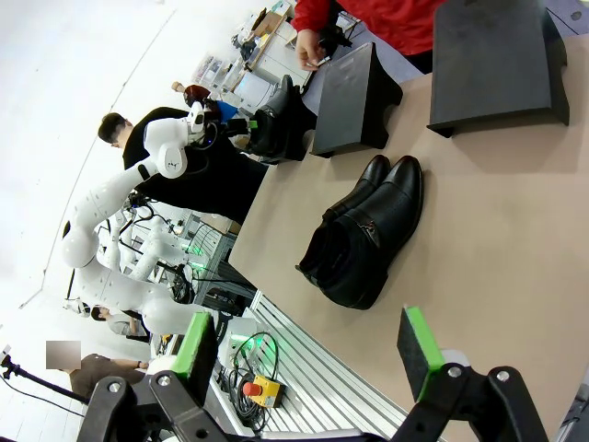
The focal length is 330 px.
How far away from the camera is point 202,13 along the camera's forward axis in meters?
4.84

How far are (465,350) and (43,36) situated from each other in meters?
6.35

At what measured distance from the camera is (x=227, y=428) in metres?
0.90

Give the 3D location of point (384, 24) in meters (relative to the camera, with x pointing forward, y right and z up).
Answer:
(0.744, 0.234, 0.533)

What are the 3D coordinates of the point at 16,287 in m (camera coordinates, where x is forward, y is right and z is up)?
(3.816, -4.347, -0.943)

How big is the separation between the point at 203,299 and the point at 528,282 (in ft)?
6.60

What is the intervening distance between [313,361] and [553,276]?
638 millimetres

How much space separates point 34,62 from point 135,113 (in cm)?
211.5

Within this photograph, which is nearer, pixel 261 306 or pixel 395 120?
pixel 395 120

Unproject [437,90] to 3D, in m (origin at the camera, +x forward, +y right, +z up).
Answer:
(0.461, 0.223, 0.214)

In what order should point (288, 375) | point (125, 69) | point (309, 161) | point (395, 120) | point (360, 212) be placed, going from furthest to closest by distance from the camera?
point (125, 69) > point (309, 161) > point (288, 375) > point (395, 120) > point (360, 212)

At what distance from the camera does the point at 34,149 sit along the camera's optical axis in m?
4.00

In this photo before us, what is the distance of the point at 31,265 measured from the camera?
162.14 inches

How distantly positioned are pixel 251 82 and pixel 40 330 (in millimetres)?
4609

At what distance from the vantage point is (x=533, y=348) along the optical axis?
271 millimetres

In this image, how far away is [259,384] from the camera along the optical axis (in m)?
0.84

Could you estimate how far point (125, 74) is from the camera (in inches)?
179.01

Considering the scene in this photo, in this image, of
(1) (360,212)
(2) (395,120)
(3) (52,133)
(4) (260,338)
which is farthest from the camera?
(3) (52,133)

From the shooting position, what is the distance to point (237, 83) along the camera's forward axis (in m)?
4.71

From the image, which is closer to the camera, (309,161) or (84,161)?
(309,161)

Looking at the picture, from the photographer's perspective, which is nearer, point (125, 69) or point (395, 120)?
point (395, 120)

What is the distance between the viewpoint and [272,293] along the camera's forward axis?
32.84 inches

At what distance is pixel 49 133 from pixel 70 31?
174.1 cm
